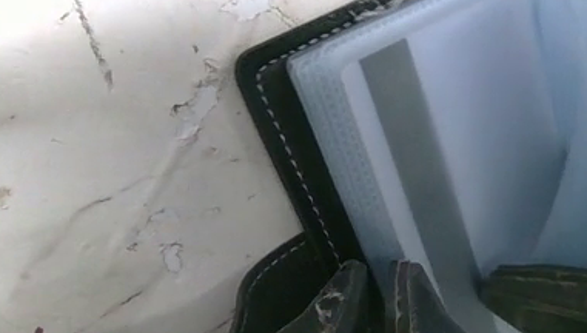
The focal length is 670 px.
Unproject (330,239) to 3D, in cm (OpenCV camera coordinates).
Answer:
(0.9, 1.7, 15.2)

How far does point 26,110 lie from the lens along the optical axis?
4.98 inches

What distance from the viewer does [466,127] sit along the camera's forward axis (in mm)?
155

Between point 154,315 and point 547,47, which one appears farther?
point 547,47

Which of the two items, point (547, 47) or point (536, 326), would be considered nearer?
point (536, 326)

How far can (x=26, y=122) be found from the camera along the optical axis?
127 millimetres

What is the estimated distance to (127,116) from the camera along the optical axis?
13.3 cm

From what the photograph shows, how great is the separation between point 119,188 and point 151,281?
0.78 inches

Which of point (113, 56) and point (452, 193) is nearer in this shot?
point (113, 56)

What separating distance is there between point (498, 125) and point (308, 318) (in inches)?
3.10

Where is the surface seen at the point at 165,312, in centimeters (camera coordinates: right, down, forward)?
(-2.5, 3.0, 14.1)

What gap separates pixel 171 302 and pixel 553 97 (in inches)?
4.14

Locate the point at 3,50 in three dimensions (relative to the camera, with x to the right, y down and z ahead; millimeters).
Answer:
(-48, -20, 124)

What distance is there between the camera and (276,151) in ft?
0.47

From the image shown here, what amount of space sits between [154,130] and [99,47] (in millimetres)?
18

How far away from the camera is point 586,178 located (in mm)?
166

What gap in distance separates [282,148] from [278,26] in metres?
0.03

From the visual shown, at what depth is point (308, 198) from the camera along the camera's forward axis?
14.9cm

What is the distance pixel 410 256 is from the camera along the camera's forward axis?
0.506 feet

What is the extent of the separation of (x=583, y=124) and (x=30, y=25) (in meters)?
0.13

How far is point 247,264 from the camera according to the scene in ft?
0.48
